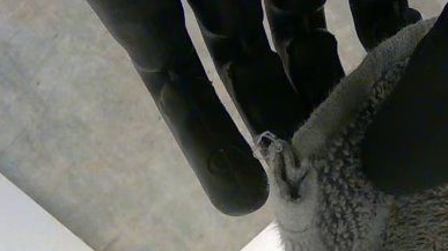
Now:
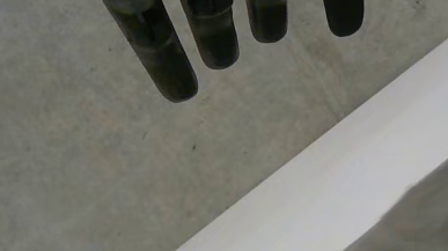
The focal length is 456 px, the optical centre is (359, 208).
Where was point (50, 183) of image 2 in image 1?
[178, 149]
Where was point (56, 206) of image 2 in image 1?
[184, 170]
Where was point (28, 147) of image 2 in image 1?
[159, 117]
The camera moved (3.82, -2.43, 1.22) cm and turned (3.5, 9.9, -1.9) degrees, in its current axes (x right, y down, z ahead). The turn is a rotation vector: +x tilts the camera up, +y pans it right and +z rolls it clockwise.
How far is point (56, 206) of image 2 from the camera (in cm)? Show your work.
Same point in image 1: (184, 170)
Lens distortion: too large to triangulate
Estimated depth ≈ 59.4 cm
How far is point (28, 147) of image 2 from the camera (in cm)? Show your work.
Same point in image 1: (159, 117)
Lens distortion: too large to triangulate
Estimated depth ≈ 56.8 cm
